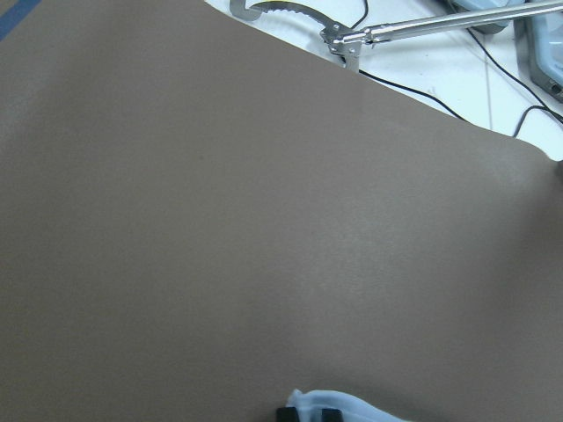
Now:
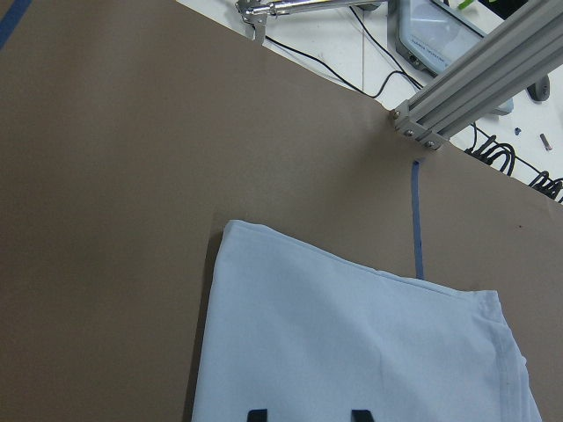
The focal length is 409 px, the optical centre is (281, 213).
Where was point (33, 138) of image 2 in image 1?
out of view
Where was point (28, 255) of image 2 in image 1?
out of view
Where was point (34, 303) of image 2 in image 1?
out of view
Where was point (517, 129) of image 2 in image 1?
out of view
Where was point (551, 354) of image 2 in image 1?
out of view
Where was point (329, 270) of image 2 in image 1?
out of view
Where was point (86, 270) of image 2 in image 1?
out of view
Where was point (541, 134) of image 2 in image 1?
out of view
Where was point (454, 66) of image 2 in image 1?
out of view
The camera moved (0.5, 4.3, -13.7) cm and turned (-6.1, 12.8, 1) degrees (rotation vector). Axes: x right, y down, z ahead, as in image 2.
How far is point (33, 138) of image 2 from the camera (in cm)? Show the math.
Same point in image 1: out of view, so can't triangulate
Depth ≈ 27.5 cm
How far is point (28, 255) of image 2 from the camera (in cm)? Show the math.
Same point in image 1: out of view, so can't triangulate
Depth ≈ 24.7 cm
